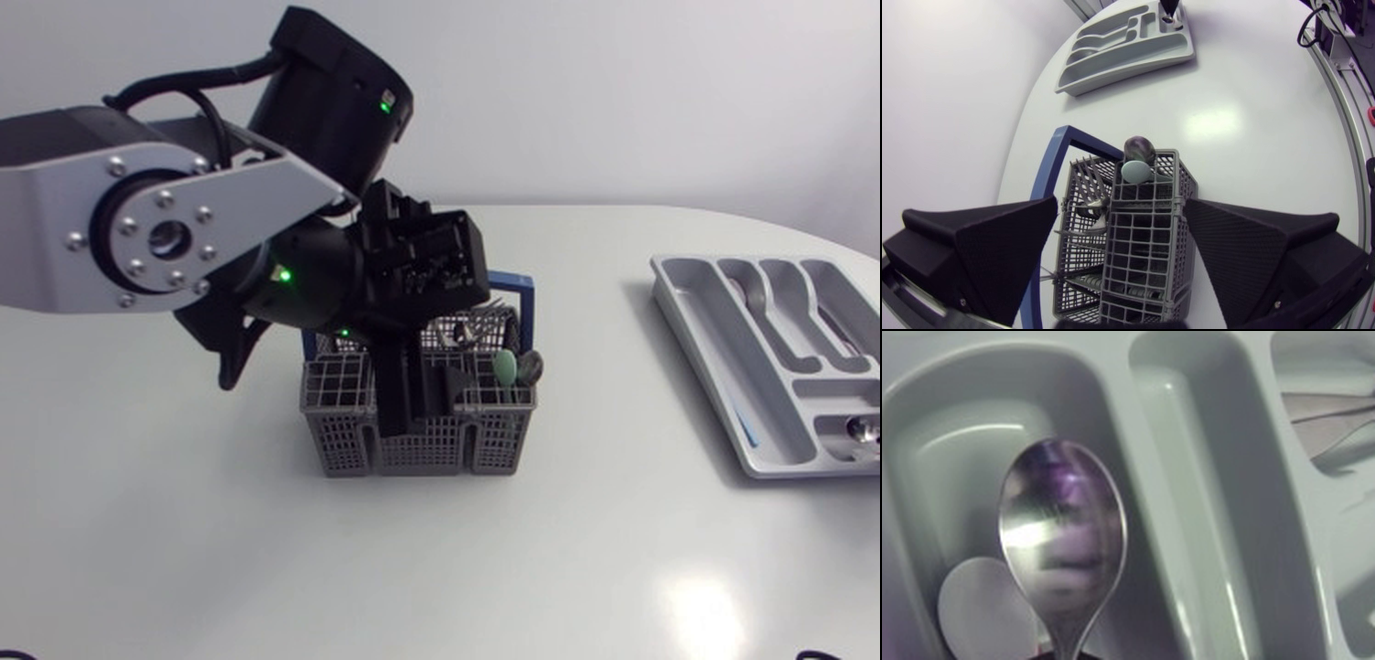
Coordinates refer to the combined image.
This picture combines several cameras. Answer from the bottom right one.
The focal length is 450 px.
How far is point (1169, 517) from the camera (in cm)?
11.2
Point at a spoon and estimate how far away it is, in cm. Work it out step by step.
Pixel: (1064, 562)
Opposite edges: (1032, 446), (1096, 618)
Apparent span = √((1096 - 1032)² + (618 - 446)²) = 184 px
Physical span ≈ 4.0 cm
Depth = focal length × physical span / apparent span = 450 × 4.0 / 184 = 9.8 cm
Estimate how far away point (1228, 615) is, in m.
0.148
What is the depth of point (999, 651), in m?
0.122
